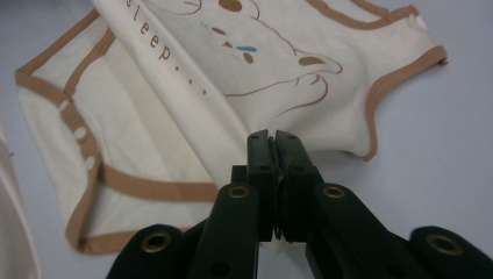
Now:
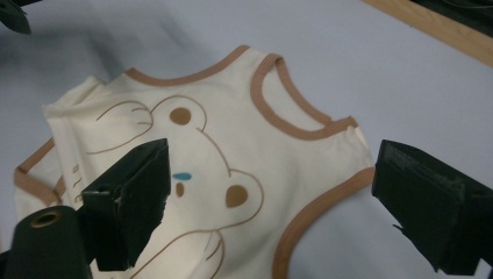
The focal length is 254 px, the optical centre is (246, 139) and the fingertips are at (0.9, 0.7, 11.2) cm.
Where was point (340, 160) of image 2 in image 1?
[406, 43]
